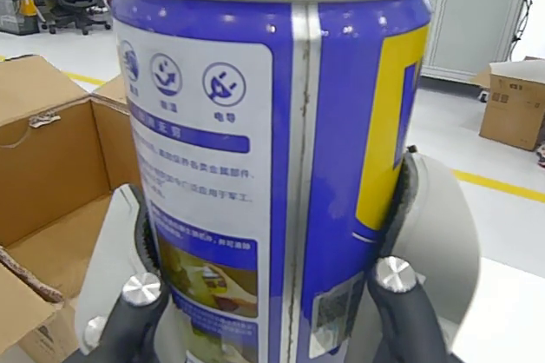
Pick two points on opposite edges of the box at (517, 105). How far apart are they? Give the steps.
Actual size ≈ 46.0 cm
Edges: (506, 144), (531, 60)
Size in pixels = √((531 - 506)² + (144 - 60)²) = 88 px
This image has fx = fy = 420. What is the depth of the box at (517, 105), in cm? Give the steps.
Distance = focal length × actual size / size in pixels = 420 × 46.0 / 88 = 219.5 cm
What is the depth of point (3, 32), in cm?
401.6
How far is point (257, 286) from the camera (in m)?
0.09
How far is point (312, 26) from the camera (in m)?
0.06
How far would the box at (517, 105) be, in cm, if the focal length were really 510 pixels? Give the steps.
Distance = focal length × actual size / size in pixels = 510 × 46.0 / 88 = 266.6 cm
